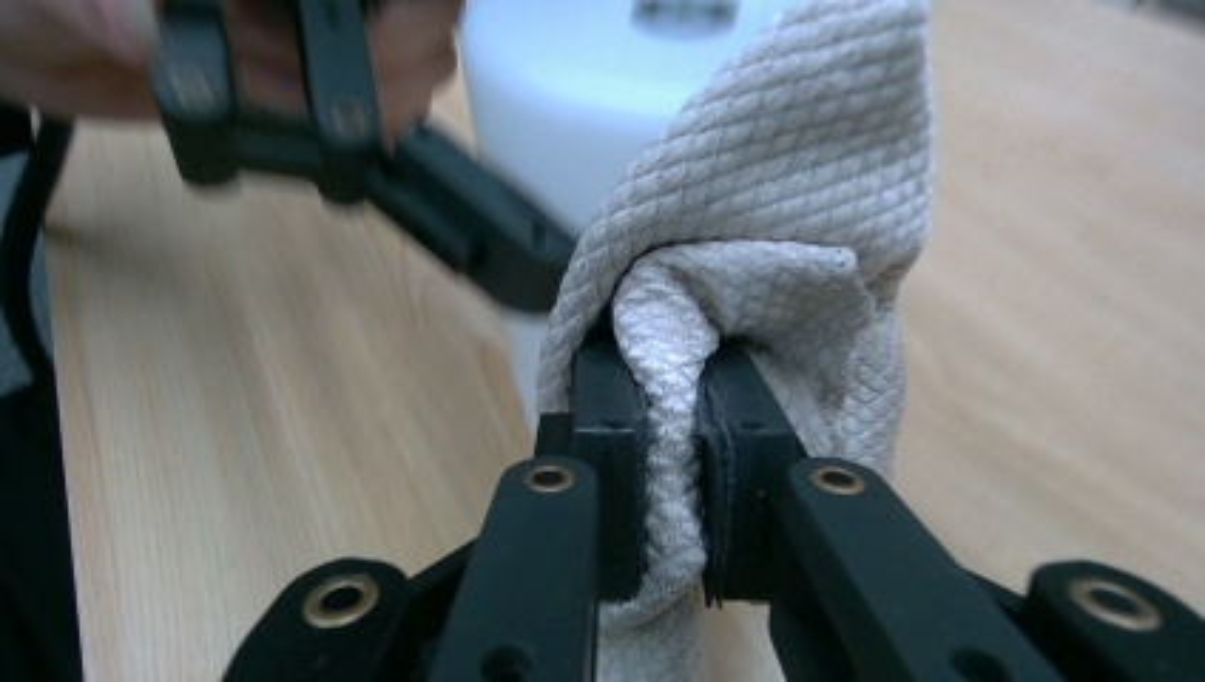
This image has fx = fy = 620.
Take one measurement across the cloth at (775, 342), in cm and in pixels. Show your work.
Actual span ~ 5.7 cm
Endpoints: (554, 307), (900, 362)
Span in the image = sqrt((900 - 554)**2 + (362 - 307)**2) = 350 px
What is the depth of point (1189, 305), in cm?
22.4
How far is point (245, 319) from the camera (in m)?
0.228
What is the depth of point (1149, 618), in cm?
5.1
